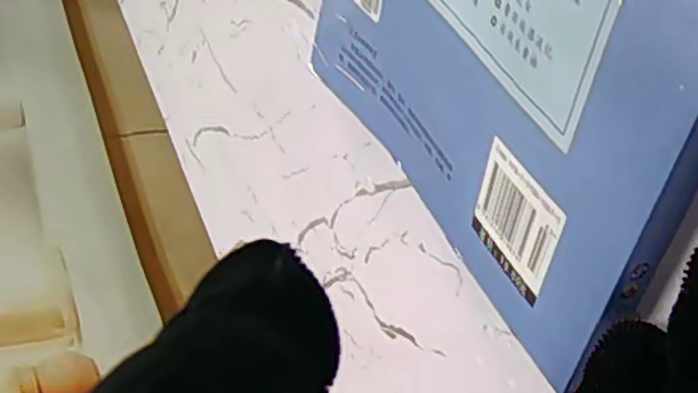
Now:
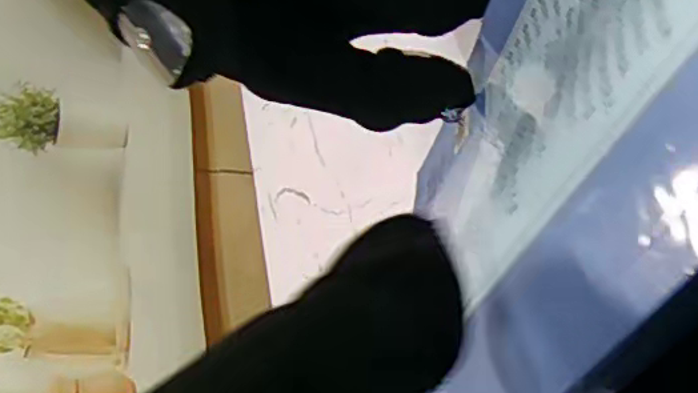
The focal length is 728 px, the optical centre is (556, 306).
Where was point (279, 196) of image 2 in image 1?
[197, 138]
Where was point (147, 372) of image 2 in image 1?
[102, 349]
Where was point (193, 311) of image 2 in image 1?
[138, 282]
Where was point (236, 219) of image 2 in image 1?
[159, 180]
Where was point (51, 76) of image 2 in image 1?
out of view
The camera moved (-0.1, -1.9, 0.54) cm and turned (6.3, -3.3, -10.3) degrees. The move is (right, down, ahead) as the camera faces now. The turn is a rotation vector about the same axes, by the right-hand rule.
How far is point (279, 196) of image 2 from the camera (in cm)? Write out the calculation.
Match in image 1: (197, 138)
Lens distortion: small
Without the rotation = (197, 138) rotated by (-6.3, 3.3, 10.3) degrees = (282, 169)
Parallax in y = 169 − 196 = -27 px
Pixels from centre = 169 − 306 = -137 px
Depth = (focal length × move down − pixels from centre × move ahead) / parallax = (728 × (-1.9) − (-137) × 0.54) / (-27) = (-1383.2 − (-73.98)) / (-27) = -1309.22 / (-27) = 48.5 cm
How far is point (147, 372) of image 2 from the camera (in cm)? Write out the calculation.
Match in image 1: (102, 349)
Lens distortion: small
Without the rotation = (102, 349) rotated by (-6.3, 3.3, 10.3) degrees = (148, 350)
Parallax in y = 350 − 372 = -22 px
Pixels from centre = 350 − 306 = 44 px
Depth = (focal length × move down − pixels from centre × move ahead) / parallax = (728 × (-1.9) − 44 × 0.54) / (-22) = (-1383.2 − 23.76) / (-22) = -1406.96 / (-22) = 64.0 cm
